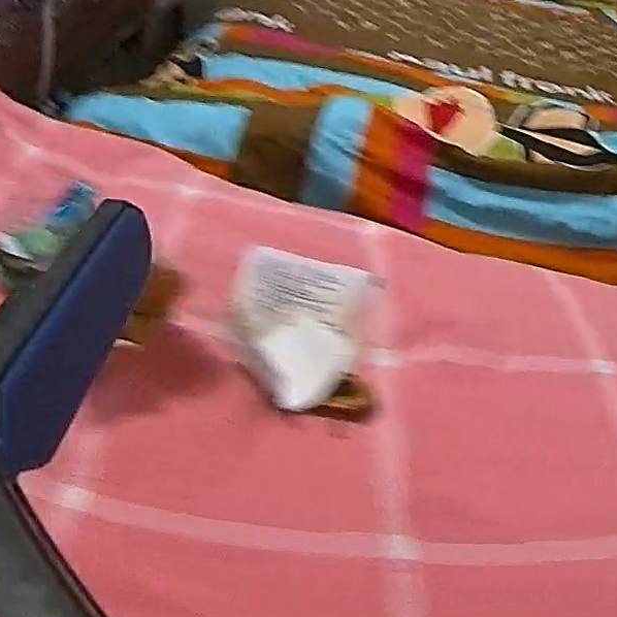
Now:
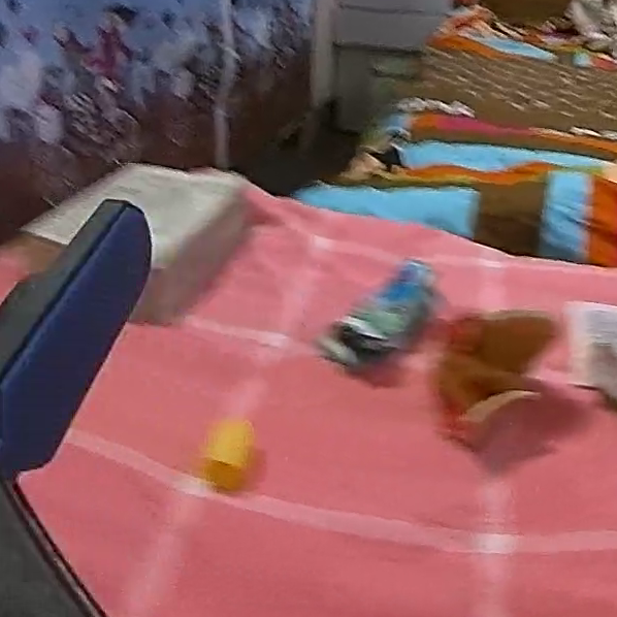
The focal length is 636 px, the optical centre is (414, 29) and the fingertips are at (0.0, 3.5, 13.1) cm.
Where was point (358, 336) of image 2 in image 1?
[3, 253]
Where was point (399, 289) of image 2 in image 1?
[65, 208]
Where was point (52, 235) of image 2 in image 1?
out of view
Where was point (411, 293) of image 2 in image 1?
[74, 214]
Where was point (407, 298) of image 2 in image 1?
[69, 219]
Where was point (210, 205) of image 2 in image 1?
out of view
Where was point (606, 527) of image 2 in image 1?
[191, 512]
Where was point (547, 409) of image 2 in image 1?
[173, 362]
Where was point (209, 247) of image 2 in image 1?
out of view
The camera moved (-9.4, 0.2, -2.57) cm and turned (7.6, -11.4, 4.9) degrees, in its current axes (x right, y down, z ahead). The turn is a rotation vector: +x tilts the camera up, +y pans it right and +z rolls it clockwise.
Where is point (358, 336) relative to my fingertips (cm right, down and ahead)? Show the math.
Same point in image 1: (3, 253)
Lens distortion: too large to triangulate
Depth by eye ≈ 25.3 cm
Right of the camera ≈ -2.4 cm
Down from the camera ≈ 13.4 cm
From the fingertips = (right, down, depth) − fingertips = (-2.4, 13.4, 25.3) − (0.0, 3.5, 13.1) = (-2.4, 9.9, 12.2) cm
If I closed now, would that point be between the fingertips? no
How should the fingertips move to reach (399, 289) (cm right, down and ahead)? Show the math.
Same point in image 1: (65, 208)
Lens distortion: too large to triangulate
Depth by eye ≈ 28.7 cm
Right of the camera ≈ -0.7 cm
Down from the camera ≈ 12.5 cm
From the fingertips = (right, down, depth) − fingertips = (-0.7, 12.5, 28.7) − (0.0, 3.5, 13.1) = (-0.7, 9.0, 15.6) cm
If I closed now, would that point be between the fingertips? no
